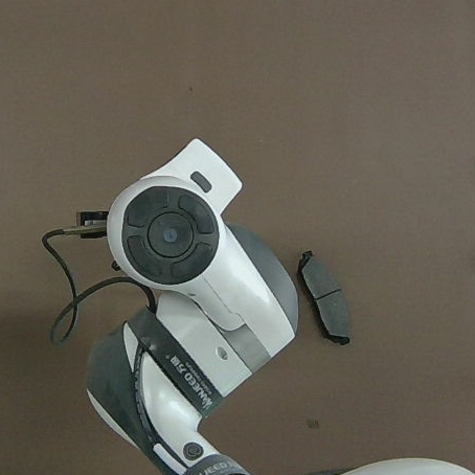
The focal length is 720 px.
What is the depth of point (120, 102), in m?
0.90
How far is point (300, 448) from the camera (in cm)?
84.8
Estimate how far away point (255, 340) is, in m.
0.55
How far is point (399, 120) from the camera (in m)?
0.90
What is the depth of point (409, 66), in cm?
91.5
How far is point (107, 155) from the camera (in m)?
0.89
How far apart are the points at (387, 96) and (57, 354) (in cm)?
51.8
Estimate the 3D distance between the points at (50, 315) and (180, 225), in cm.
39.6
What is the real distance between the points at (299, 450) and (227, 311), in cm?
38.8
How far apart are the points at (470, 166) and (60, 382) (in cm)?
56.8
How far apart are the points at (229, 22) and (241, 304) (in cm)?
50.0
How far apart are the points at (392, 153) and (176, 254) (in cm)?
48.5
